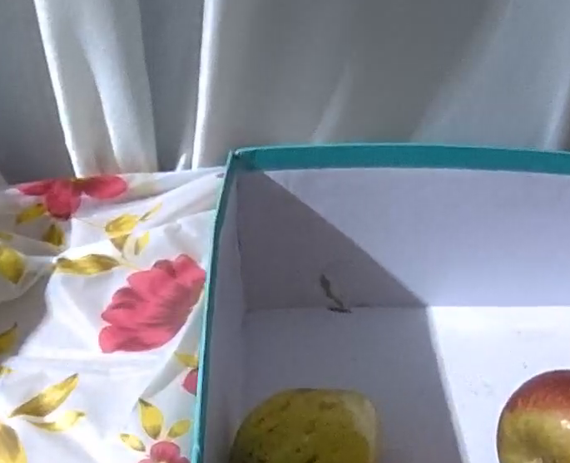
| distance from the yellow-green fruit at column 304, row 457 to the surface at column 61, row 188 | 31.0 centimeters |
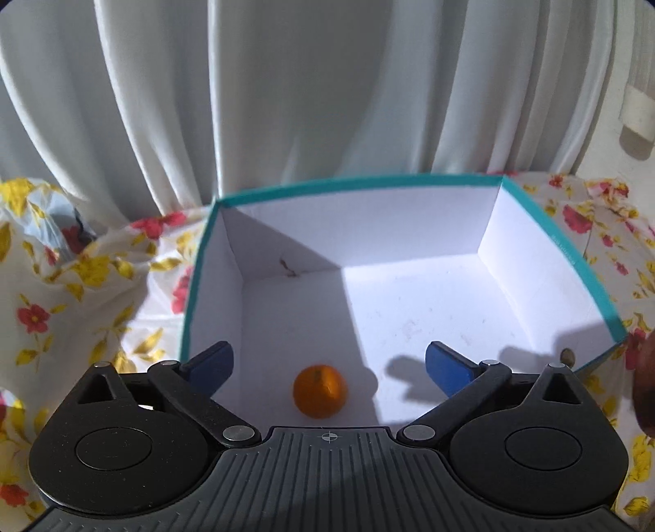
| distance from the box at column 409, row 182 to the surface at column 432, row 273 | 11.0 centimeters |
